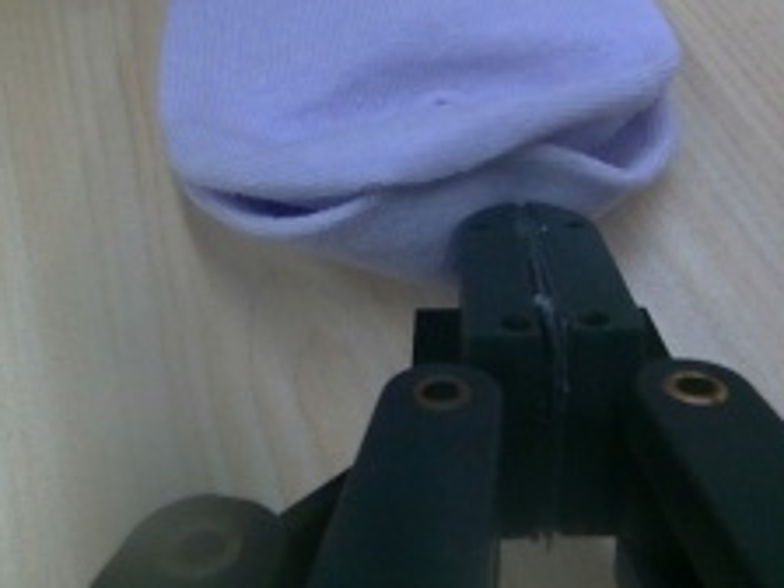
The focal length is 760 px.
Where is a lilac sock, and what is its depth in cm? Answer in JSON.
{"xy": [421, 47], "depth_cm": 11.1}
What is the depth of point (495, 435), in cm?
6.1
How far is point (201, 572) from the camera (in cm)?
5.3
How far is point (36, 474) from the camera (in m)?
0.110
